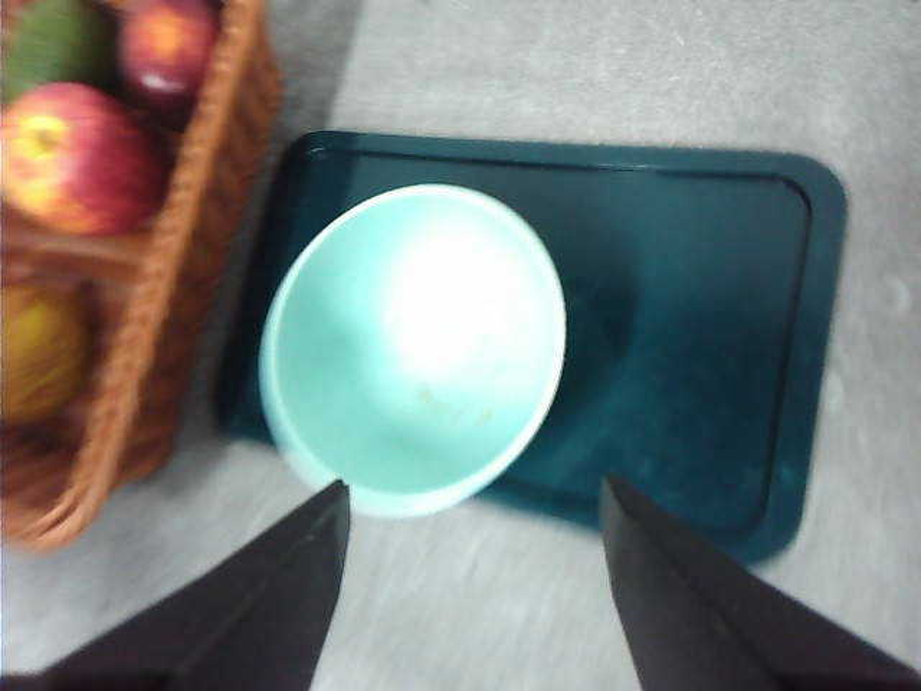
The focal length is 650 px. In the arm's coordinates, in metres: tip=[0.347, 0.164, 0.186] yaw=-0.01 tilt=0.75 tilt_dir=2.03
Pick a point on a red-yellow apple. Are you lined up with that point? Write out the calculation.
Red-yellow apple: pixel (72, 160)
Spot straight below the gripper: (620, 519)
Offset right in the image ≈ -0.223 m
Offset up in the image ≈ 0.156 m
Image right, in the arm's axes = (cos(yaw), sin(yaw)) = (cos(-0.01), sin(-0.01)) = (1.000, -0.010)
Image up, in the arm's axes = (-sin(yaw), cos(yaw)) = (0.010, 1.000)
Move = offset right × image right + offset up × image up = -0.223 × (1.000, -0.010) + 0.156 × (0.010, 1.000) = (-0.221, 0.158) m
Target = tip + move = (0.347, 0.164) + (-0.221, 0.158) = (0.126, 0.322) m
Length of the move = √((-0.221)² + 0.158²) = 0.272 m
Lined up (within 0.02 m)? 0.272 ≥ 0.02, so no
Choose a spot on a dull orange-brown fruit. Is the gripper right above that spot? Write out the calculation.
Dull orange-brown fruit: pixel (36, 347)
Spot straight below the gripper: (620, 519)
Offset right in the image ≈ -0.259 m
Offset up in the image ≈ 0.077 m
Image right, in the arm's axes = (cos(yaw), sin(yaw)) = (cos(-0.01), sin(-0.01)) = (1.000, -0.010)
Image up, in the arm's axes = (-sin(yaw), cos(yaw)) = (0.010, 1.000)
Move = offset right × image right + offset up × image up = -0.259 × (1.000, -0.010) + 0.077 × (0.010, 1.000) = (-0.258, 0.080) m
Target = tip + move = (0.347, 0.164) + (-0.258, 0.080) = (0.089, 0.244) m
Length of the move = √((-0.258)² + 0.080²) = 0.270 m
Lined up (within 0.02 m)? 0.270 ≥ 0.02, so no
